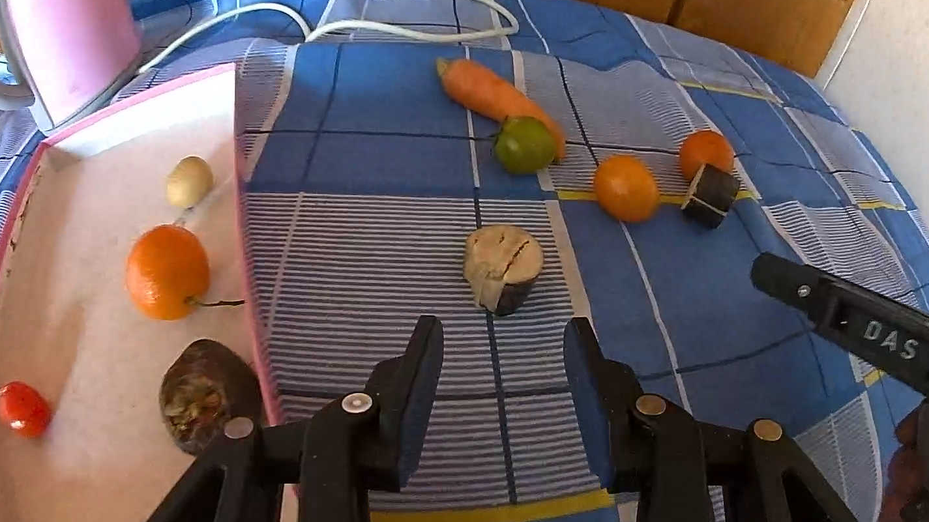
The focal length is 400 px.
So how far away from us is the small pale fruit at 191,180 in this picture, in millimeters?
Approx. 154 mm.
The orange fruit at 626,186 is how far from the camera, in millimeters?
Approx. 203 mm.
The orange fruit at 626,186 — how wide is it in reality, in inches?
Approx. 1.5 in.
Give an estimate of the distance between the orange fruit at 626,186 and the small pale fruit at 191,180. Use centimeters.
Approx. 22.4 cm.
